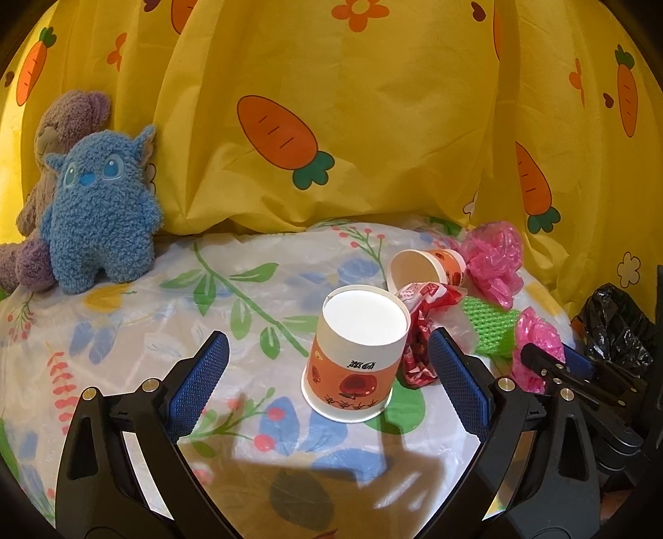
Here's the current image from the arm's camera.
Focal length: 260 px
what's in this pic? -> A black two-jawed gripper reaches toward a paper cup on a floral-covered table, with crumpled plastic, another cup and plush toys around it and a yellow carrot-print curtain behind.
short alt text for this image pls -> Gripper facing a cup on a cluttered table
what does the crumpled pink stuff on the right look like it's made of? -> It looks like thin, see-through plastic.
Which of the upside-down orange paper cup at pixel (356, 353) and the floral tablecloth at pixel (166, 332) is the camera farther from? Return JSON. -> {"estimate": "floral tablecloth"}
